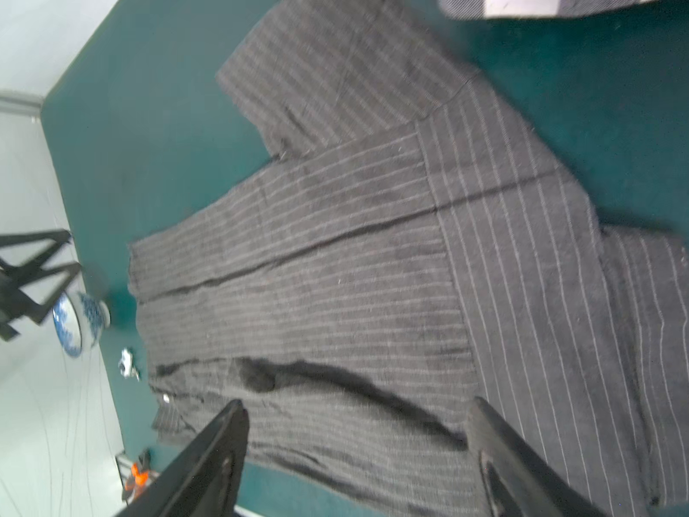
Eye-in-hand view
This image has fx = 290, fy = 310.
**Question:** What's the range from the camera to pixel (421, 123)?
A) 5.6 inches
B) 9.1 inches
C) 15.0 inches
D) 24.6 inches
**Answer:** B

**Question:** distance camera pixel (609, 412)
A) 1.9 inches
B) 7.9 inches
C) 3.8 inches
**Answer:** B

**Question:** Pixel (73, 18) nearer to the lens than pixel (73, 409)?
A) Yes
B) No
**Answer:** A

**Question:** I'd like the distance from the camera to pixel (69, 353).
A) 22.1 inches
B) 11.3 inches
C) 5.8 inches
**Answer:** A

